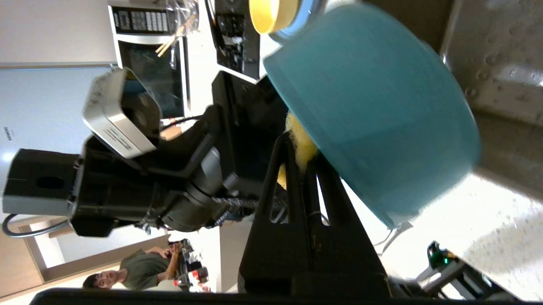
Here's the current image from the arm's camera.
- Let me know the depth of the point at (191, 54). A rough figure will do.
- 1.18 m.
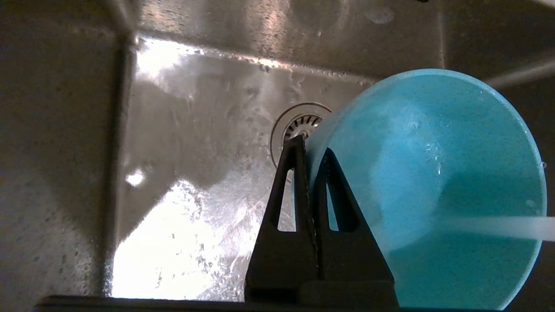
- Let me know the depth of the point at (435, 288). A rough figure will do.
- 0.16 m.
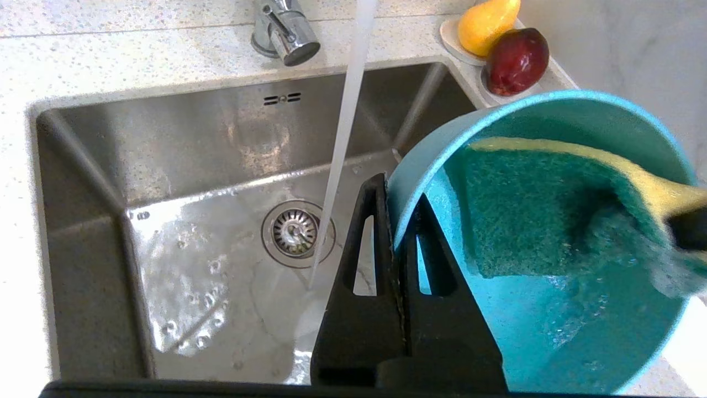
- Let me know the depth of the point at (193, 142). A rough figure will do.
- 0.45 m.
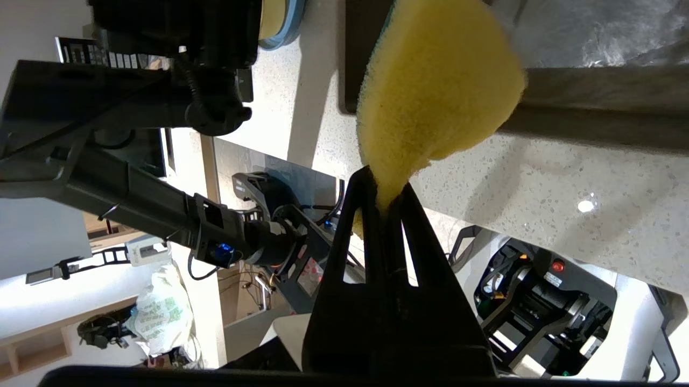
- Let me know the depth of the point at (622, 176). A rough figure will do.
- 0.26 m.
